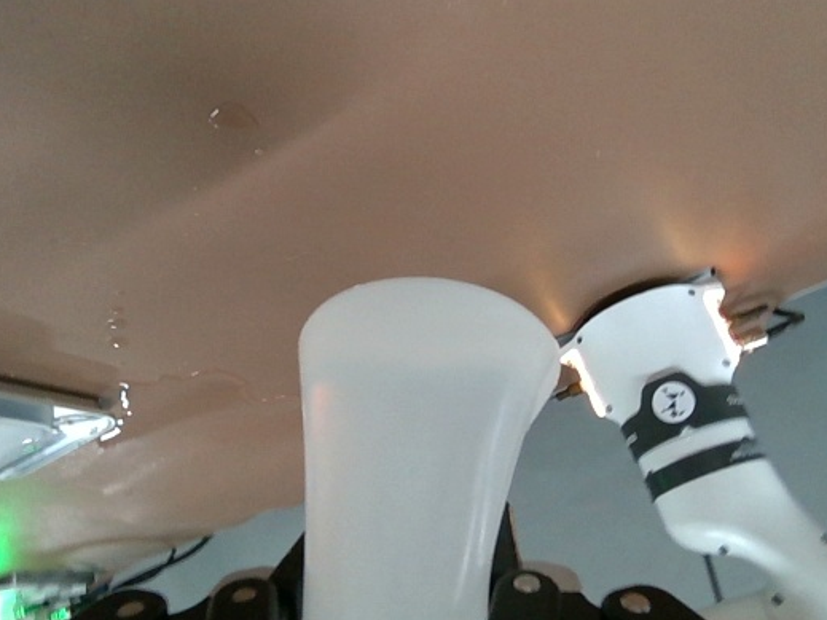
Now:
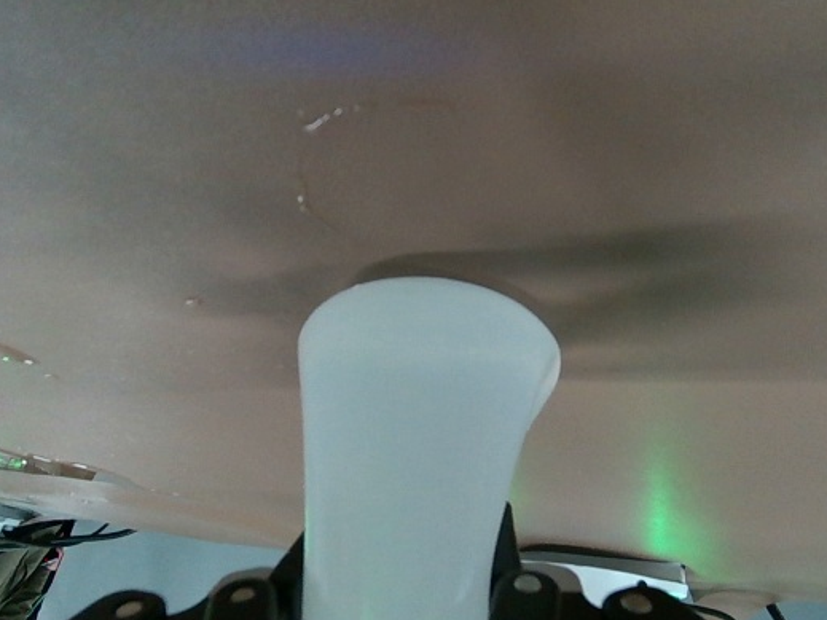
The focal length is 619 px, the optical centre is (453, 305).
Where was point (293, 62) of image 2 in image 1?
out of view
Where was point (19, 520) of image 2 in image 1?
[85, 584]
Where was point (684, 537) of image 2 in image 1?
[722, 201]
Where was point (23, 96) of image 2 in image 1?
out of view
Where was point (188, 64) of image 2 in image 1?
out of view
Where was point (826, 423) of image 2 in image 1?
out of view
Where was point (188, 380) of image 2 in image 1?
[385, 91]
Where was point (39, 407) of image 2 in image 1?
[216, 241]
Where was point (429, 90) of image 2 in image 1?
out of view
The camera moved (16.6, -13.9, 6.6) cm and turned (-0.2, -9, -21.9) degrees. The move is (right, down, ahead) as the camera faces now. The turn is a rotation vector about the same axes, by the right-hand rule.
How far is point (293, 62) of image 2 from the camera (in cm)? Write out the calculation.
Match in image 1: out of view, so can't triangulate
Depth ≈ 9.7 cm
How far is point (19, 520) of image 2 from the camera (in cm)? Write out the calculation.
Match in image 1: (85, 584)
Lens distortion: small
Without the rotation = (85, 584) rotated by (0.2, 9, 21.9) degrees = (137, 432)
Disparity in x = 137 - 19 = 118 px
Pixels from centre = 137 - 453 = -316 px
Depth = (focal length · move right - pixels from centre · move ahead) / disparity = (619 · 16.6 - (-316) · 6.6) / 118 = (10275.4 - (-2085.6)) / 118 = 12361 / 118 = 104.8 cm
